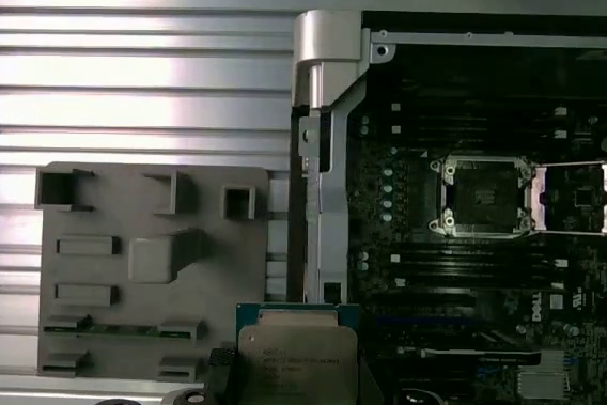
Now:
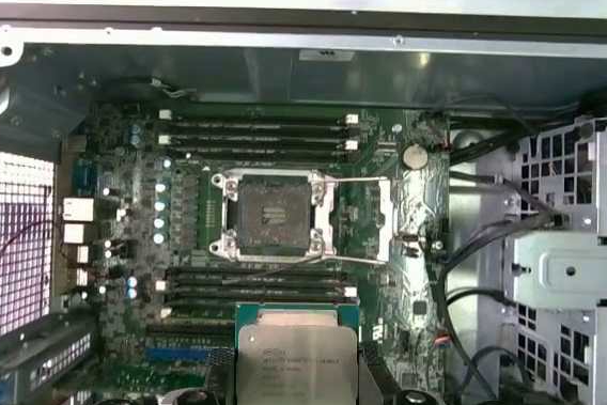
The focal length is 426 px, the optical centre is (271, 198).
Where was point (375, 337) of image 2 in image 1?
[574, 304]
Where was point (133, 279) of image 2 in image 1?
[364, 253]
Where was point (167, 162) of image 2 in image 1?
[394, 150]
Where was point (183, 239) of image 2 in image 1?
[405, 218]
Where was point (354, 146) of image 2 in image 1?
[563, 135]
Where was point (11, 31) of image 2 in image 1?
[387, 35]
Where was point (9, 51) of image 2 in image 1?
[382, 51]
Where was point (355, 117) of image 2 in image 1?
[564, 109]
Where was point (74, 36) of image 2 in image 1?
[439, 39]
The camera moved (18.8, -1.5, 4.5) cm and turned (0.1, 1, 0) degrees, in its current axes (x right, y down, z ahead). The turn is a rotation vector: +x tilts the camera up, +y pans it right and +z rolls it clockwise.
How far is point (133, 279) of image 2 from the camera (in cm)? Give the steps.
In image 1: (364, 253)
Lens distortion: small
With the camera's turn undone = (364, 253) rotated by (-0.1, -1, 0) degrees = (356, 254)
Disparity in x = 356 - 133 = 223 px
Pixels from centre = 356 - 271 = 85 px
Depth = (focal length · move right - pixels from centre · move ahead) / disparity = (426 · 18.8 - 85 · 4.5) / 223 = (8008.8 - 382.5) / 223 = 7626.3 / 223 = 34.2 cm
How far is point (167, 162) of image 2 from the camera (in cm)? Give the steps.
In image 1: (394, 150)
Lens distortion: small
With the camera's turn undone = (394, 150) rotated by (-0.1, -1, 0) degrees = (386, 151)
Disparity in x = 386 - 167 = 219 px
Pixels from centre = 386 - 271 = 115 px
Depth = (focal length · move right - pixels from centre · move ahead) / disparity = (426 · 18.8 - 115 · 4.5) / 219 = (8008.8 - 517.5) / 219 = 7491.3 / 219 = 34.2 cm
